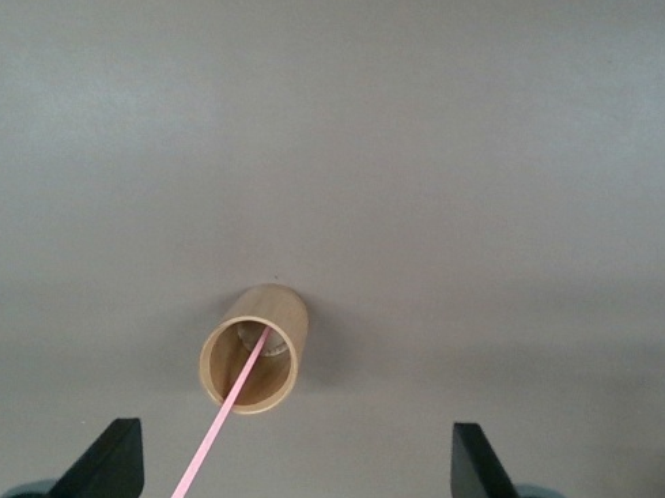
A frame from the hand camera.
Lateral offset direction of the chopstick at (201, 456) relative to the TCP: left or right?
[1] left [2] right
[1] left
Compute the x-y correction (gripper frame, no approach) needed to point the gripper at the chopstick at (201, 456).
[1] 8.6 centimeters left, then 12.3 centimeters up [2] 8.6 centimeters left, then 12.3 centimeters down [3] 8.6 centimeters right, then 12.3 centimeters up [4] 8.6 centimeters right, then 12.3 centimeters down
[2] 8.6 centimeters left, then 12.3 centimeters down
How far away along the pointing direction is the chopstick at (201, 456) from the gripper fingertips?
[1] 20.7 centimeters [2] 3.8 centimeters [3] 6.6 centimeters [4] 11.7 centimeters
[1] 20.7 centimeters
